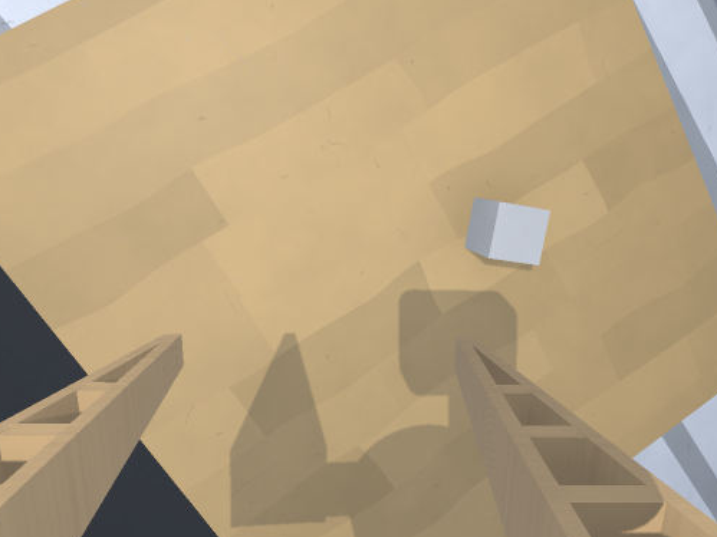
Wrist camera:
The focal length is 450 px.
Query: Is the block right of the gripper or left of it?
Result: right
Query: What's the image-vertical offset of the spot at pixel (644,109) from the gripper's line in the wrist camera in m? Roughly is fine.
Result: 0.06 up
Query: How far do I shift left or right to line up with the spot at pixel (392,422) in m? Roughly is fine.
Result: 0.03 right
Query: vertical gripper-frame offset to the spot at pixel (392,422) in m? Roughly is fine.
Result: 0.11 down
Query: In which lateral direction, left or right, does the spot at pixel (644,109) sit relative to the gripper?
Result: right
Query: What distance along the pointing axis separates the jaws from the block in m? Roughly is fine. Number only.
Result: 0.11
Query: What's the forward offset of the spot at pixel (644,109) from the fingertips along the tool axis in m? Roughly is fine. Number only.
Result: 0.17
